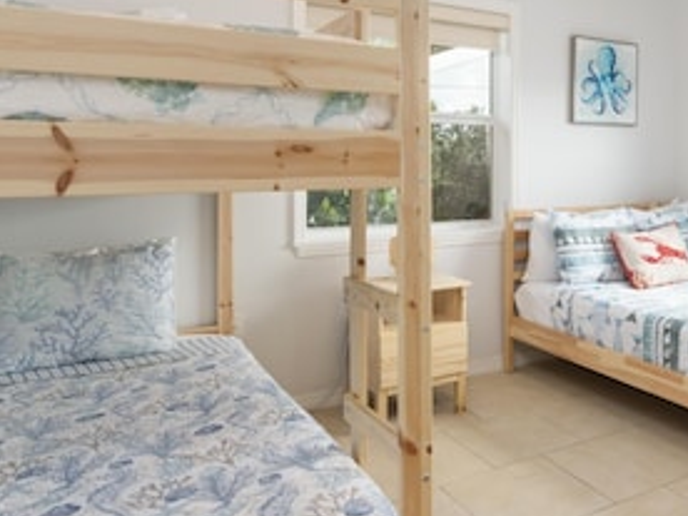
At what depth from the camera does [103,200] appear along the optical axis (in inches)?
113

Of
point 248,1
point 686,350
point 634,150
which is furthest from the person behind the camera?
point 634,150

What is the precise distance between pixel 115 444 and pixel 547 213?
2.38m

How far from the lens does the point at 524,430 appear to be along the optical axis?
2.83 m

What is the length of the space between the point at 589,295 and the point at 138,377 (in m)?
1.92

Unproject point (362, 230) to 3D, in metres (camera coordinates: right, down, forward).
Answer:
(0.09, -0.10, 2.34)

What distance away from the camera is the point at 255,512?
1.43 metres

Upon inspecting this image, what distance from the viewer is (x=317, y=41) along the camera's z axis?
1.21 meters

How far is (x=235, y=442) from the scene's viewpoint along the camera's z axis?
69.7 inches

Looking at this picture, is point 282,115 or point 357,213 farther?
point 357,213

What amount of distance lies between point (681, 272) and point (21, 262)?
2.89m

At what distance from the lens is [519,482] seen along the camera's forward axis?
94.1 inches

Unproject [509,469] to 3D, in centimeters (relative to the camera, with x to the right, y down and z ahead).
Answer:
(65, 81, 249)

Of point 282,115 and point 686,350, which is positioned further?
point 686,350

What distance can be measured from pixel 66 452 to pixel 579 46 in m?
3.10

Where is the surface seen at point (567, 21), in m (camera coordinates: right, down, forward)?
(1.29, -1.39, 3.47)

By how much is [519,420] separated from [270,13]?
2144 mm

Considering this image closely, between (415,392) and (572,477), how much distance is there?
4.54ft

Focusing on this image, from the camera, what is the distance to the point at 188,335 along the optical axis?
292 cm

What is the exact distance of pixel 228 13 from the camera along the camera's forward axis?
292 centimetres

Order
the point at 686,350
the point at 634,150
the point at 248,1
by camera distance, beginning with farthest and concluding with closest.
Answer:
the point at 634,150 → the point at 248,1 → the point at 686,350

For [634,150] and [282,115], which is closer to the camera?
[282,115]

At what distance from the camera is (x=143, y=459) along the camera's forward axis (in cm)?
173
